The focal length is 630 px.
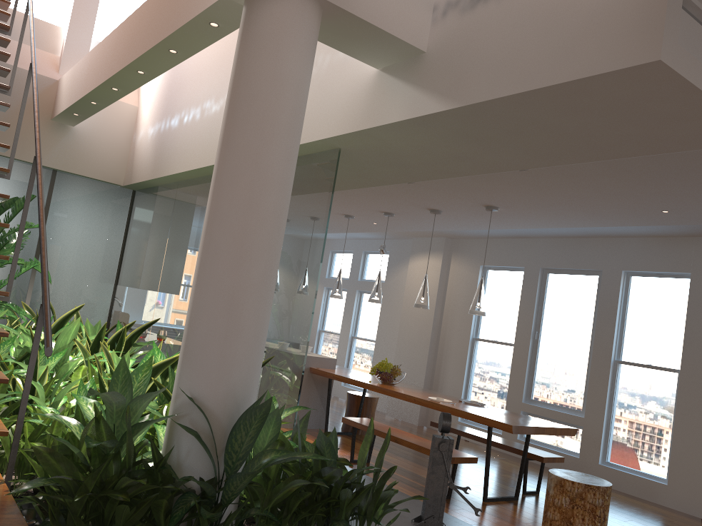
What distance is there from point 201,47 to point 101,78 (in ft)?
4.50

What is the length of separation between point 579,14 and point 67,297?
5381mm

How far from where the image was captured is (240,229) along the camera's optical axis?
7.92 feet

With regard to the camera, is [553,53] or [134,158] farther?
[134,158]

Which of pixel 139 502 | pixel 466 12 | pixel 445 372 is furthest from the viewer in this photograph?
pixel 445 372

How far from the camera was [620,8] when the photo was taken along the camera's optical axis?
7.02 ft

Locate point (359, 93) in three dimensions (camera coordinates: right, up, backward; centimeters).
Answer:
(4, 88, -328)

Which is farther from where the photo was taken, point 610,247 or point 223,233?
point 610,247

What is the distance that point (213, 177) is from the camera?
99.6 inches

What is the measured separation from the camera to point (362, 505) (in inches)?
107

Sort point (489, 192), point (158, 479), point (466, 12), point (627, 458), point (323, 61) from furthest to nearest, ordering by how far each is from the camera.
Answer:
point (627, 458), point (489, 192), point (323, 61), point (466, 12), point (158, 479)

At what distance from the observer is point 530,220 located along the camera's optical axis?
607cm

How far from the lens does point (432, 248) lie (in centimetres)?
933

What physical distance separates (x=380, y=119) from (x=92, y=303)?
4.30 m

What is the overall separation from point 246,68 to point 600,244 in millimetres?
5873

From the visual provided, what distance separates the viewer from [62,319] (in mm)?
4777

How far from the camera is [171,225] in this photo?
5.47 meters

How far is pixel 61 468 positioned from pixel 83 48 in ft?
16.7

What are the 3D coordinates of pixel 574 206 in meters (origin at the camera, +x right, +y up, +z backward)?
(1.84, 0.47, -5.24)

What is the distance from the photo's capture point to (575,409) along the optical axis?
7.28m

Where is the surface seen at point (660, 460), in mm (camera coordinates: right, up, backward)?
(3137, -2002, -6443)

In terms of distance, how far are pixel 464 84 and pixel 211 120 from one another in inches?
104

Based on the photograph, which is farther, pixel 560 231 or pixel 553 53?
pixel 560 231
